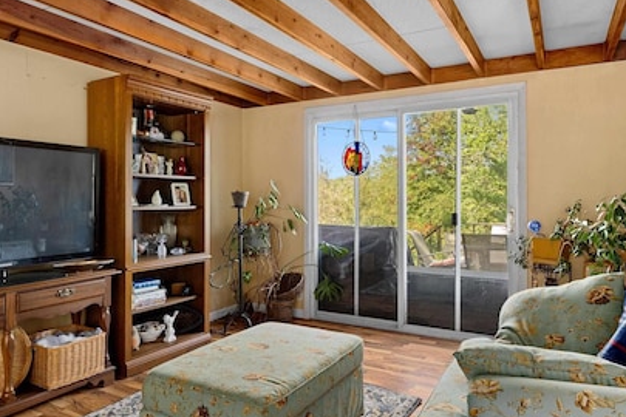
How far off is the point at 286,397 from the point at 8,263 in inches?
73.8

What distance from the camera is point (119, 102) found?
126 inches

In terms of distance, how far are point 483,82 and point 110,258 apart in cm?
328

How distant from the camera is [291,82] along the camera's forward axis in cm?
457

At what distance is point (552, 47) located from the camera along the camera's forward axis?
3.67m

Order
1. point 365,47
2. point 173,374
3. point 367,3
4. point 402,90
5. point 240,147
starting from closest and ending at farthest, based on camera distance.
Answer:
1. point 173,374
2. point 367,3
3. point 365,47
4. point 402,90
5. point 240,147

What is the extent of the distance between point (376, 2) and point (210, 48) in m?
1.34

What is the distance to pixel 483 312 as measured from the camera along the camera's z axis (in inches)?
163

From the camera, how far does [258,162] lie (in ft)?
16.6

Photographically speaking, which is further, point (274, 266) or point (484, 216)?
point (274, 266)

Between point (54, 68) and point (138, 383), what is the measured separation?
227 centimetres

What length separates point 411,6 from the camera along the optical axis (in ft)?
9.20

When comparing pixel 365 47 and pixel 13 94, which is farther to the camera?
pixel 365 47

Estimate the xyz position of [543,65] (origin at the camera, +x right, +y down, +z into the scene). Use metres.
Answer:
(1.78, -1.11, 3.77)

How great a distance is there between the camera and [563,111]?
12.4ft

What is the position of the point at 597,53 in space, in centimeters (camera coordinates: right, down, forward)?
(210, -115, 362)

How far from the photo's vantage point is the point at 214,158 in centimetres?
474

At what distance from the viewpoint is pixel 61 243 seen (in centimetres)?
290

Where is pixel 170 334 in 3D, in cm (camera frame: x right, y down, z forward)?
(-116, 102, 368)

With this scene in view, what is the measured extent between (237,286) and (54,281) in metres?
2.44

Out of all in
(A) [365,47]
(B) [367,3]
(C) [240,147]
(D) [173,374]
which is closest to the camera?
(D) [173,374]

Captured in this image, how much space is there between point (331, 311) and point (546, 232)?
2122 mm
